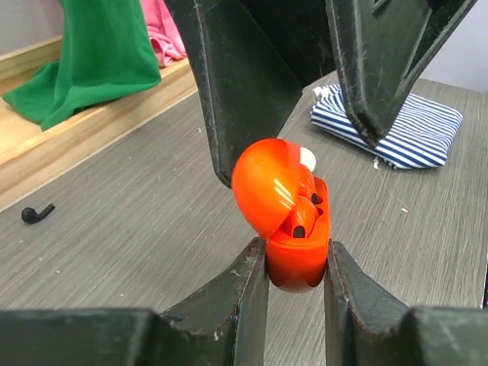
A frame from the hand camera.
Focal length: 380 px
Query: What is the maximum extent of the lid @ [264, 177]?
Result: 3.1 cm
Query: Grasp planning: width of the lid @ [264, 177]?
Result: 2.0 cm
Query: Estimate the true distance between the lid @ [264, 177] and the black earbud @ [30, 217].
Result: 38.8 cm
